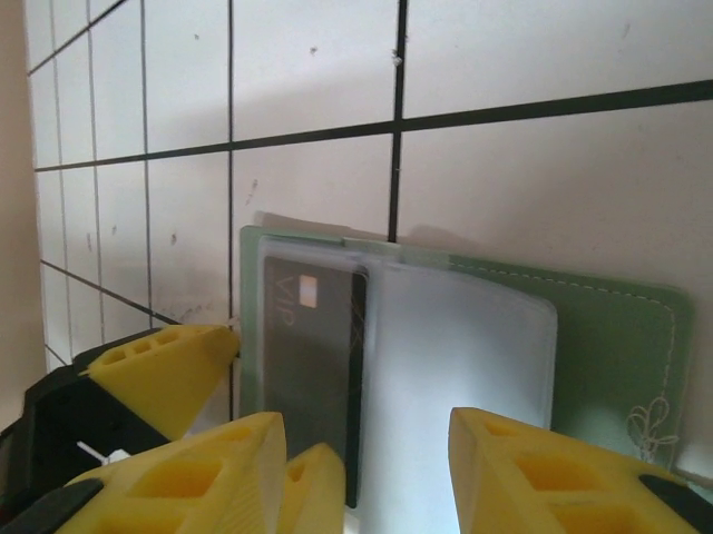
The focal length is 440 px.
range to the black credit card from gripper tips	7.0cm
range to the green cover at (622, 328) from gripper tips	6.3cm
